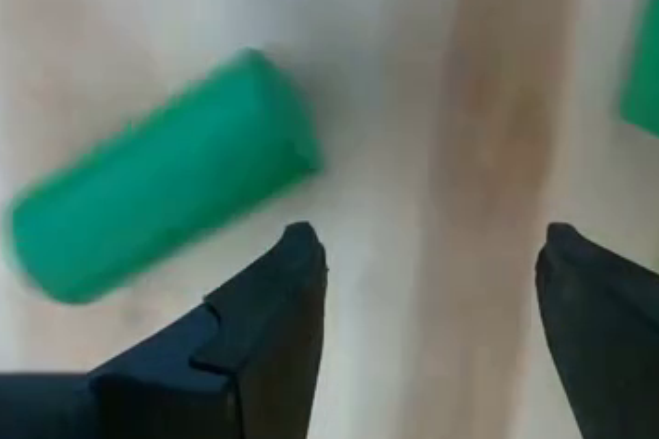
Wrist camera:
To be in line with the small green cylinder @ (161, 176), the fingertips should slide 50 millimeters left.
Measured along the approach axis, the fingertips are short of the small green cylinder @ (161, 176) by 7 millimeters.
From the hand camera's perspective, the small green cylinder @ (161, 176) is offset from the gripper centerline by 13 millimeters up.
